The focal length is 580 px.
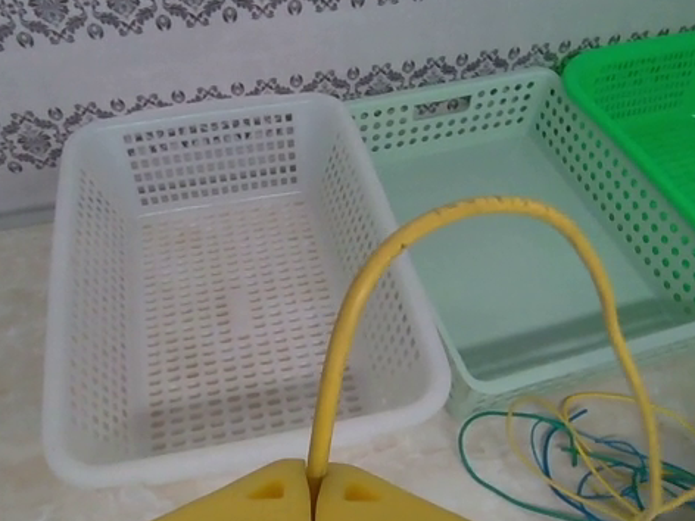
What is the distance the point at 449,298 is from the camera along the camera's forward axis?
54.7 cm

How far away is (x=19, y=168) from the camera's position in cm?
57.9

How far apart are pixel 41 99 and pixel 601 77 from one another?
581 mm

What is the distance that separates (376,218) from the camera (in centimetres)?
47.0

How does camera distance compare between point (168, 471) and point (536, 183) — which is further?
point (536, 183)

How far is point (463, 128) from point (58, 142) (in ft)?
1.418

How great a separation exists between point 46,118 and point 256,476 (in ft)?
1.861

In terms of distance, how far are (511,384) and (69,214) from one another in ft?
1.189

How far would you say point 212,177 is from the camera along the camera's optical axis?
587 mm

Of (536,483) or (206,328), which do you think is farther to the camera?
(206,328)

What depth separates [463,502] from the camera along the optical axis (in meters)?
0.432

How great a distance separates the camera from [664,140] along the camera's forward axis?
0.698m

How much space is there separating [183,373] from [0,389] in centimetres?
15.7

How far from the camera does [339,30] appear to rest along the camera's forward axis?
0.564 meters

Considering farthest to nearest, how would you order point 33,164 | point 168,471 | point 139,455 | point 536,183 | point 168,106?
point 536,183 > point 33,164 > point 168,106 > point 139,455 > point 168,471

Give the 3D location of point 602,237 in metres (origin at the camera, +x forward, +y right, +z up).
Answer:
(0.598, 0.256, 0.022)

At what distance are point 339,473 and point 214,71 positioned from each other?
536mm

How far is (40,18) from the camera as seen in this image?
47.8 cm

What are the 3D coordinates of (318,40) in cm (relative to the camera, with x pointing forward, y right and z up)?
(56.6, -2.8, 21.2)

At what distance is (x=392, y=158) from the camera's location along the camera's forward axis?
2.168 ft

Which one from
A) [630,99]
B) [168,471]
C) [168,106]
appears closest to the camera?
[168,471]

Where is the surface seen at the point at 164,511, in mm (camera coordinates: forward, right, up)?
(414, -136, -187)

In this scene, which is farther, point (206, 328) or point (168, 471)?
point (206, 328)
